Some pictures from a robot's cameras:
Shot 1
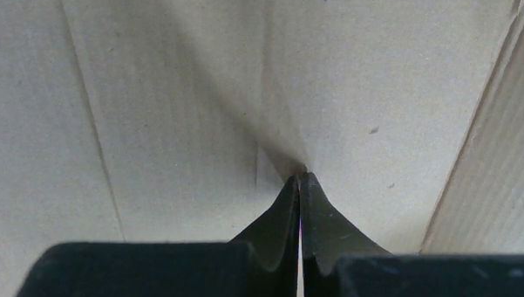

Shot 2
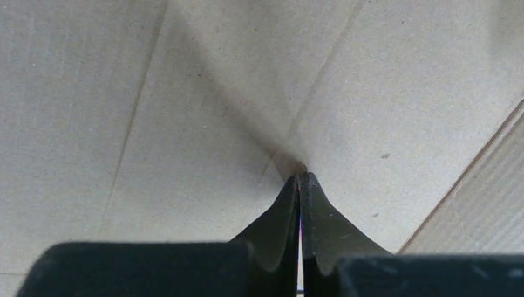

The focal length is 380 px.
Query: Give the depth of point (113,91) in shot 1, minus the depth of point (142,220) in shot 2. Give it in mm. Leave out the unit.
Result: -35
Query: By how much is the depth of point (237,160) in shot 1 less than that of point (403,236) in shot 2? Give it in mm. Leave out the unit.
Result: 47
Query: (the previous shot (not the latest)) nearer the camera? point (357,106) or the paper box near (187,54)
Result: paper box near (187,54)
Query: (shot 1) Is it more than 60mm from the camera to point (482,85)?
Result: yep
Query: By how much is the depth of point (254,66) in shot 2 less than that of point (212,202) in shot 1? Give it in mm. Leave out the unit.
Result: 32
